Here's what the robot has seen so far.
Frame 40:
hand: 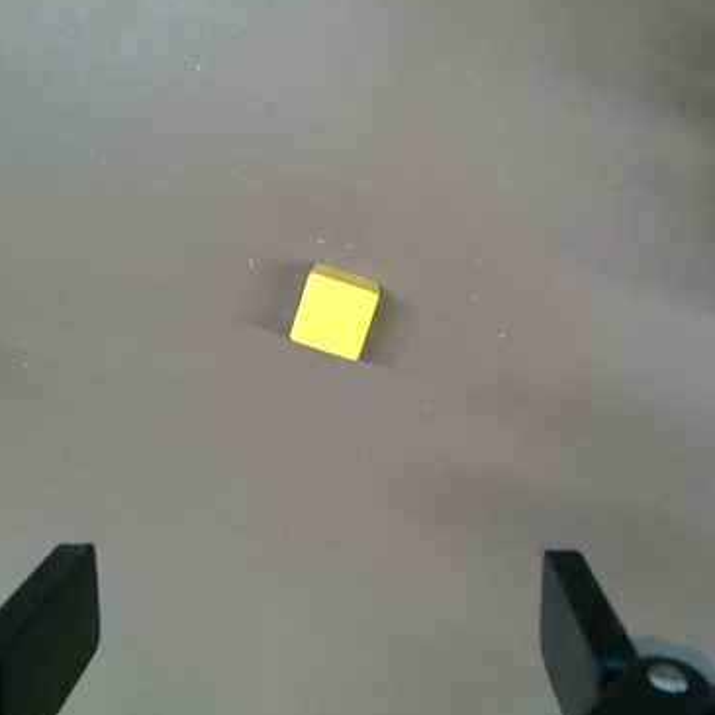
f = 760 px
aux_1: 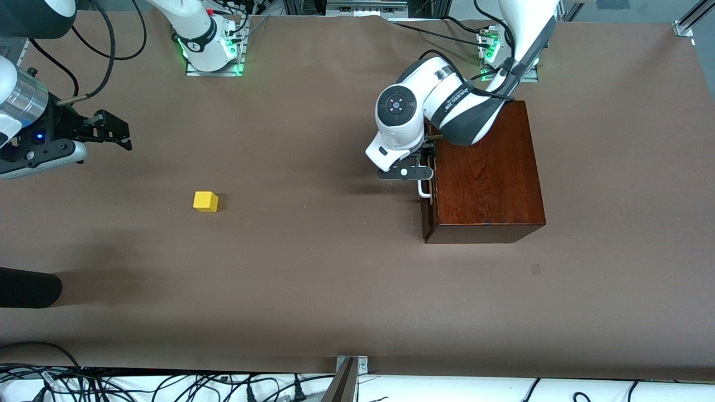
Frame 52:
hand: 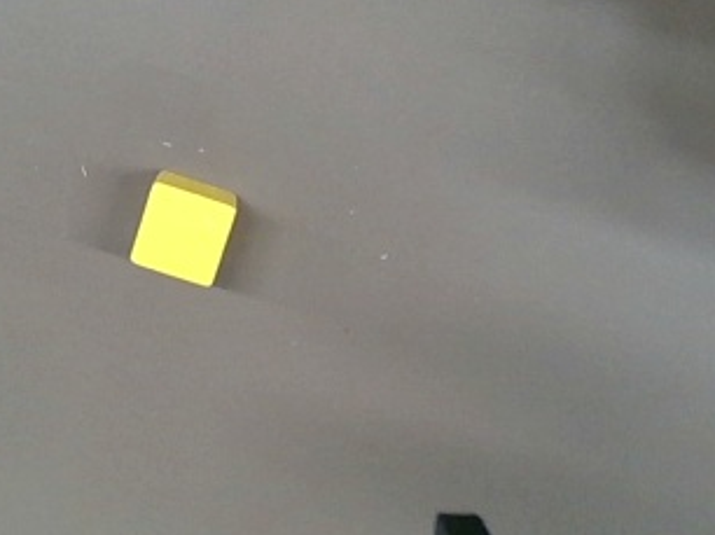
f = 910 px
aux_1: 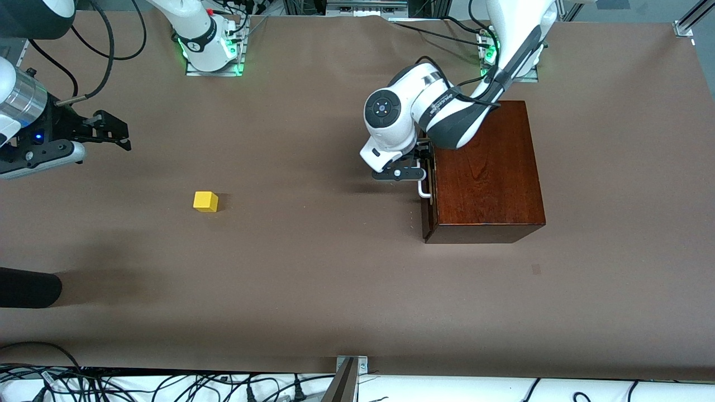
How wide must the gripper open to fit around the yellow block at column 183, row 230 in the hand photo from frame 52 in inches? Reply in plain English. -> To fit around the yellow block at column 183, row 230 in the hand photo from frame 52, the fingers should spread 2.0 inches.
